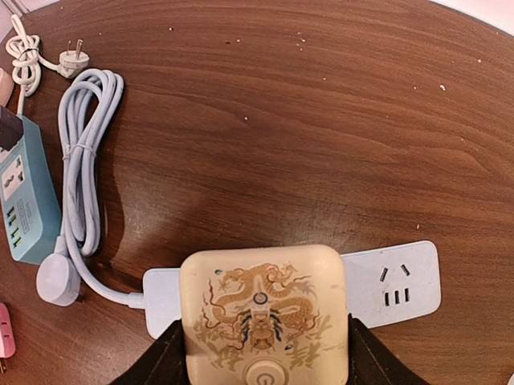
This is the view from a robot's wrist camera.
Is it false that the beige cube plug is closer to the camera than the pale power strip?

no

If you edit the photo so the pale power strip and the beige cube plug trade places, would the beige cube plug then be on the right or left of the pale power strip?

right

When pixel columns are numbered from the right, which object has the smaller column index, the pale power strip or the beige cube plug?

the pale power strip

